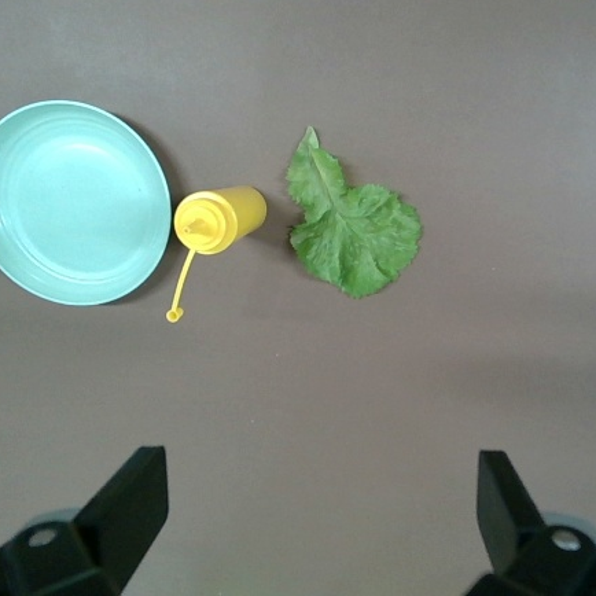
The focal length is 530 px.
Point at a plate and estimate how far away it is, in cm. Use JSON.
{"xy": [70, 205], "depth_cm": 53.2}
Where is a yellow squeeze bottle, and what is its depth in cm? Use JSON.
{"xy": [213, 219], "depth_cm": 38.8}
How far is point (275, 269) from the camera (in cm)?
54.8
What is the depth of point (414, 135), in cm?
51.7
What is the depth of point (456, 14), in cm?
49.3
